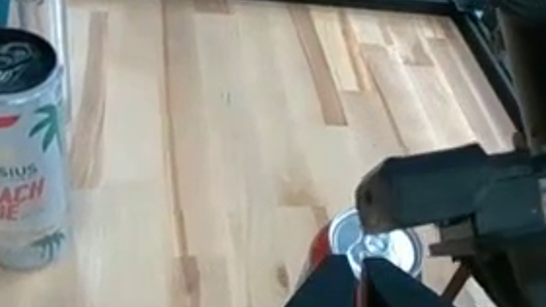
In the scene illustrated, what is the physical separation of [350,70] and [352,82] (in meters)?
0.02

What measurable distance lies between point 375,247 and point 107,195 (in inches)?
9.21

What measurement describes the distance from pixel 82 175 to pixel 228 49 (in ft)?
0.72

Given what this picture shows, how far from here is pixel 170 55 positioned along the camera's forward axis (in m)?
0.62

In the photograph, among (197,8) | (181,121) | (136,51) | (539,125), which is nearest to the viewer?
(539,125)

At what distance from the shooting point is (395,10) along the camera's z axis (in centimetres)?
76.2

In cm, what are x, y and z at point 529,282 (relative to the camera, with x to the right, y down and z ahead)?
(7.9, 4.0, 18.8)

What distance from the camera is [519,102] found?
0.22 meters

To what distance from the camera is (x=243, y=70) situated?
0.63m

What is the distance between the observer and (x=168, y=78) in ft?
1.96

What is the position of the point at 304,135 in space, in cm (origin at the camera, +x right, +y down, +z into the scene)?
(2.9, -1.6, 57.6)

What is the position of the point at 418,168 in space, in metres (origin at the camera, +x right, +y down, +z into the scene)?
(0.043, 0.004, 0.185)

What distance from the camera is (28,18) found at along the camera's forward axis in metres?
0.44

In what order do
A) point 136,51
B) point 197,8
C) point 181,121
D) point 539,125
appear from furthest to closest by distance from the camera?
point 197,8 > point 136,51 > point 181,121 > point 539,125

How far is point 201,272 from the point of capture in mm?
452

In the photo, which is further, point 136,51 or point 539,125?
point 136,51

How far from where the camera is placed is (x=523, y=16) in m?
0.21

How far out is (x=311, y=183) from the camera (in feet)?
1.76

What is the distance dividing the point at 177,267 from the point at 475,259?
0.28 m

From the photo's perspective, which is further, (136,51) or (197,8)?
(197,8)

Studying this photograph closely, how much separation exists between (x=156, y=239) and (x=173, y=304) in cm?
5.6

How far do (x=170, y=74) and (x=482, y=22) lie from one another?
1.298 feet
